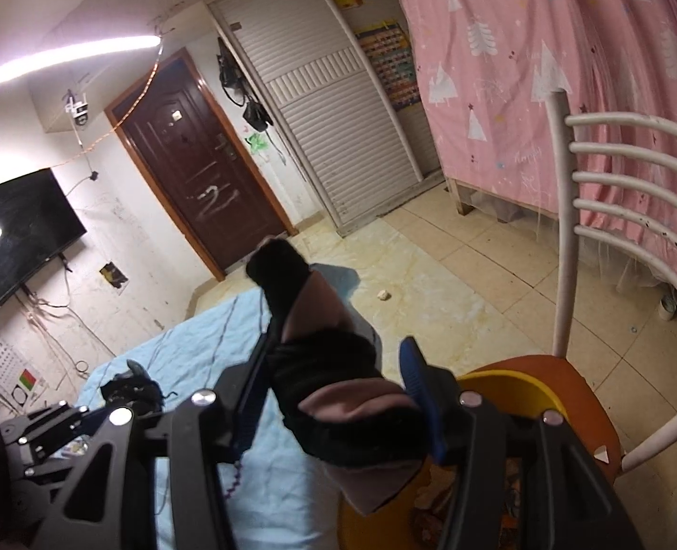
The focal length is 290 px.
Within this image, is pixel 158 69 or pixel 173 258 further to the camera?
pixel 173 258

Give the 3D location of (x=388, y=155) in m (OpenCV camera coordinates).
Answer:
(0.360, -0.856, 1.967)

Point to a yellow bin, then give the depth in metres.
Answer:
[513,387], 0.240 metres

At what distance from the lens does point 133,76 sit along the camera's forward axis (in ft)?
5.21

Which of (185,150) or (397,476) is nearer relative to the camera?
(397,476)

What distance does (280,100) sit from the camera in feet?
5.32

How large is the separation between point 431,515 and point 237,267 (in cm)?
267.9

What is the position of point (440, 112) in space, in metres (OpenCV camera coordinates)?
(0.521, -0.824, 1.261)

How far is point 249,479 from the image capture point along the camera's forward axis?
0.16m

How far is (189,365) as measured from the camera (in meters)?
0.30

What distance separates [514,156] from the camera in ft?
3.23

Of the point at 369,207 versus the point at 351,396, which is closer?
the point at 351,396

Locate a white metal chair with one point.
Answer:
[617,173]

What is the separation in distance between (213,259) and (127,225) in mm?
905

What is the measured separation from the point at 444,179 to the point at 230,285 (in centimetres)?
200.5

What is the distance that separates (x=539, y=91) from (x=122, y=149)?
2.92 meters

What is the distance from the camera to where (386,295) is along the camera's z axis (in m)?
1.45

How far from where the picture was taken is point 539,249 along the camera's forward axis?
3.747ft

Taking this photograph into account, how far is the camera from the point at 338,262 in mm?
1914
